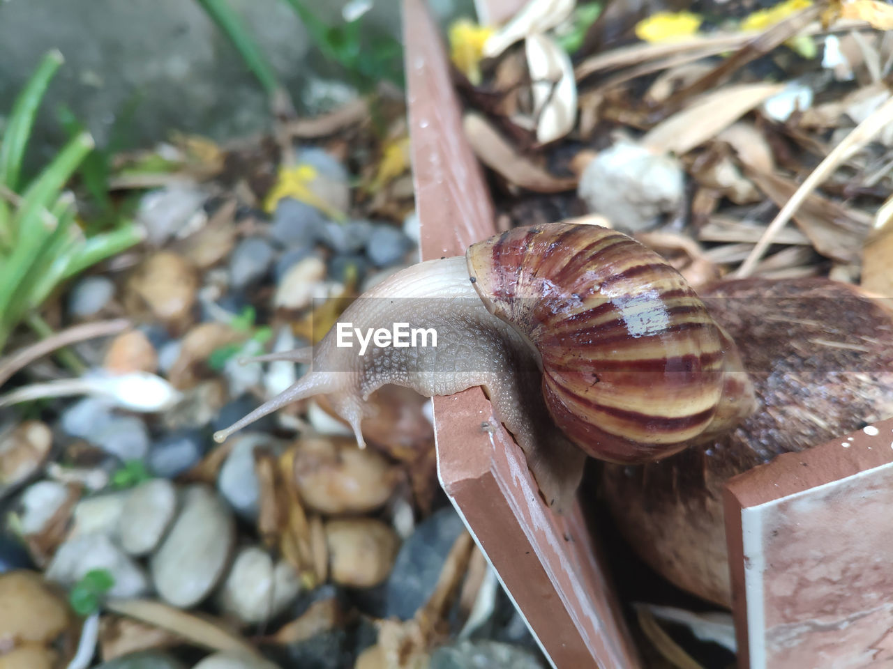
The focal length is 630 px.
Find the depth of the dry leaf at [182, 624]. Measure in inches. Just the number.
6.7
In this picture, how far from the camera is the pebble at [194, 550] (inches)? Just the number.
7.0
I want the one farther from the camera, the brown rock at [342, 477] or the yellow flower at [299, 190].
yellow flower
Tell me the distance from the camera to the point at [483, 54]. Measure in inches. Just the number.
10.3
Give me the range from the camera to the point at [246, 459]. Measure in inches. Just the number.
7.8
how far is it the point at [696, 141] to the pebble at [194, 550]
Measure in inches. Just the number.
7.8
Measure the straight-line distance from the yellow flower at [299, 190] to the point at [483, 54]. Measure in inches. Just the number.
3.8
